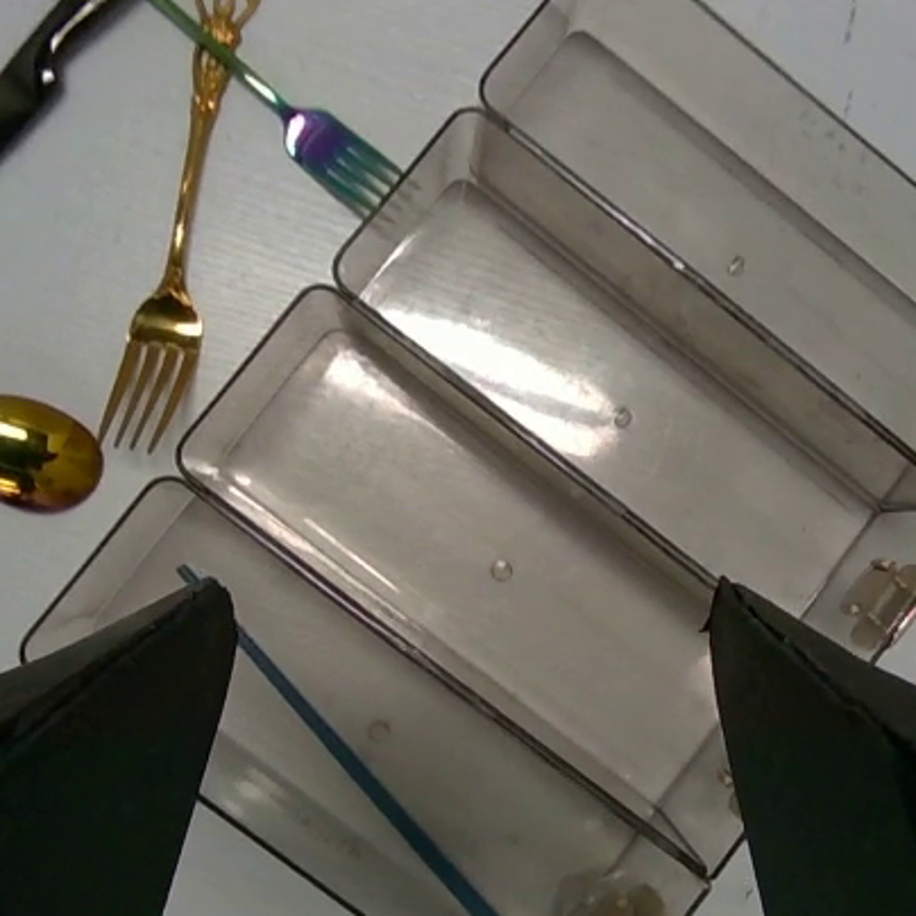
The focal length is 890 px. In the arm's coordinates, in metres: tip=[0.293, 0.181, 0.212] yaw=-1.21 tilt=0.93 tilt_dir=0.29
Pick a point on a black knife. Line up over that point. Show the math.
Black knife: pixel (21, 89)
Where the gripper would land: (446, 566)
Offset right in the image: about -0.162 m
Offset up in the image: about 0.180 m
Image right, in the arm's axes = (cos(yaw), sin(yaw)) = (cos(-1.21), sin(-1.21)) = (0.353, -0.936)
Image up, in the arm's axes = (-sin(yaw), cos(yaw)) = (0.936, 0.353)
Move = offset right * image right + offset up * image up = -0.162 * (0.353, -0.936) + 0.180 * (0.936, 0.353) = (0.111, 0.215) m
Goal = tip + move = (0.293, 0.181) + (0.111, 0.215) = (0.404, 0.396) m
Length of the move = sqrt(0.111^2 + 0.215^2) = 0.242 m
Already lined up (within 0.02 m)? 0.242 >= 0.02, so no
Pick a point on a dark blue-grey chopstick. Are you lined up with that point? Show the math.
Dark blue-grey chopstick: pixel (354, 765)
Where the gripper would land: (446, 566)
Offset right in the image: about -0.035 m
Offset up in the image: about -0.076 m
Image right, in the arm's axes = (cos(yaw), sin(yaw)) = (cos(-1.21), sin(-1.21)) = (0.353, -0.936)
Image up, in the arm's axes = (-sin(yaw), cos(yaw)) = (0.936, 0.353)
Move = offset right * image right + offset up * image up = -0.035 * (0.353, -0.936) + (-0.076) * (0.936, 0.353) = (-0.083, 0.006) m
Goal = tip + move = (0.293, 0.181) + (-0.083, 0.006) = (0.210, 0.187) m
Length of the move = sqrt((-0.083)^2 + 0.006^2) = 0.083 m
Lined up (within 0.02 m)? 0.083 >= 0.02, so no
